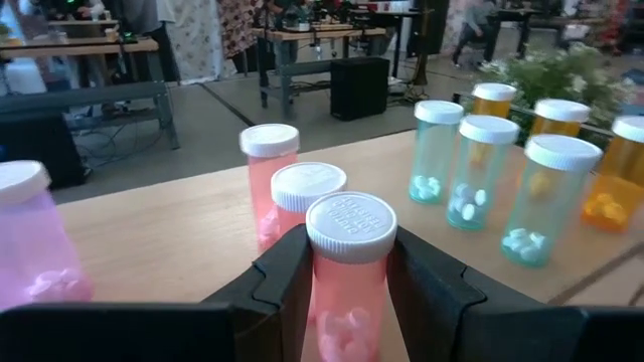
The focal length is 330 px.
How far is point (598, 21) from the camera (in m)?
4.822
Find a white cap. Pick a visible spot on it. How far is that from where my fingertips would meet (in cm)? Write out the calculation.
Where the fingertips would meet: pixel (354, 240), depth ≈ 11.0 cm
White cap: pixel (352, 222), depth ≈ 9.5 cm
Ahead = object depth - fingertip depth = 9.5 - 11.0 = -1.5 cm
Right of the fingertips ≈ -0.2 cm
Down from the fingertips ≈ -0.8 cm
Distance = √(ahead² + right² + down²) = √((-1.5)² + (-0.2)² + (-0.8)²) = 1.7 cm
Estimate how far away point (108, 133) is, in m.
2.852
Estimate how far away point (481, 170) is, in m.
0.171
